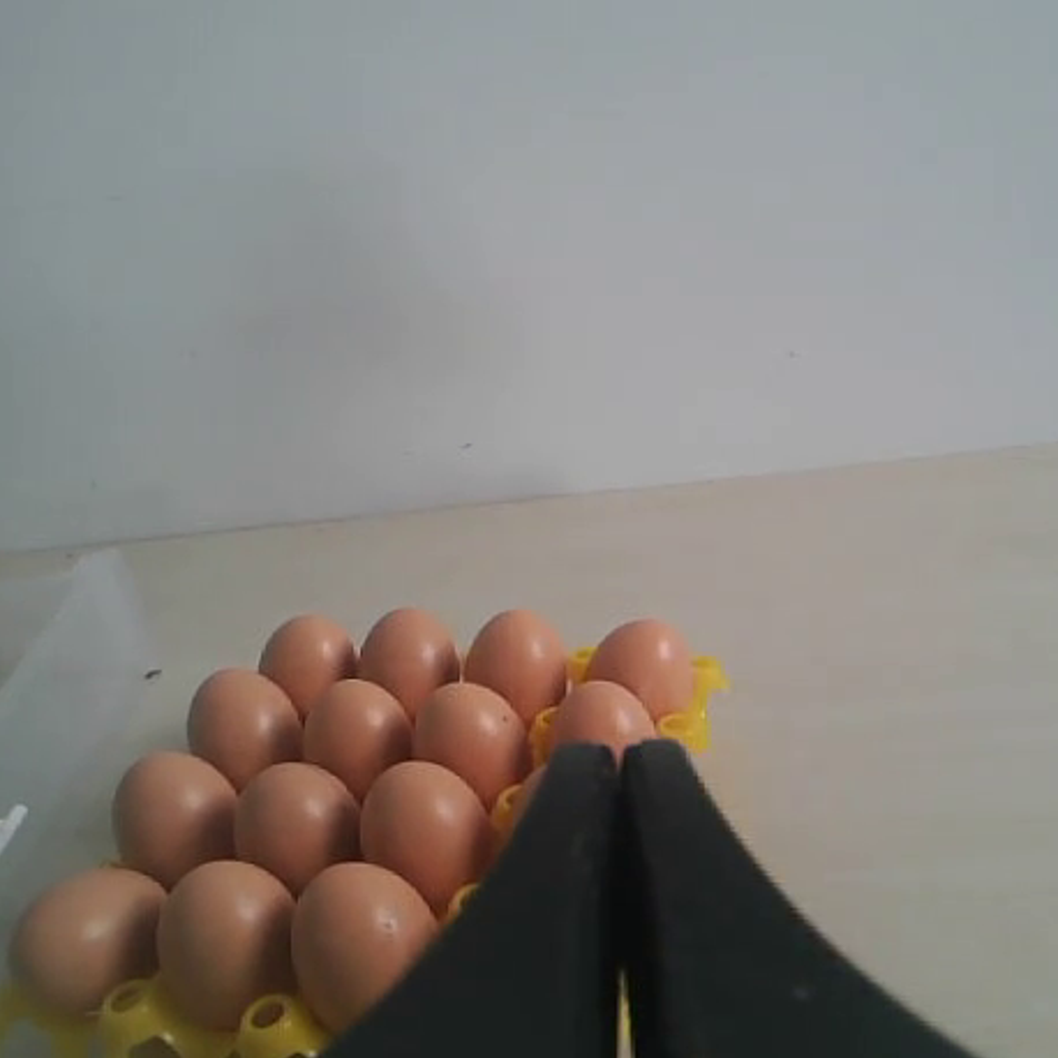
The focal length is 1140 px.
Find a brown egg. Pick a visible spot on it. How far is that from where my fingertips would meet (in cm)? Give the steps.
Where the fingertips would meet: pixel (616, 831), depth ≈ 12.0 cm
Brown egg: pixel (84, 936), depth ≈ 34.6 cm
Forward = object depth − fingertip depth = 34.6 − 12.0 = 22.6 cm
Right of the fingertips ≈ -15.7 cm
Down from the fingertips ≈ 9.4 cm
Total distance = √(forward² + right² + down²) = √(22.6² + (-15.7)² + 9.4²) = 29.1 cm
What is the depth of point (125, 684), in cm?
56.1
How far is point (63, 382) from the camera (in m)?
0.700
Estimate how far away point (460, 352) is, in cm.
68.8
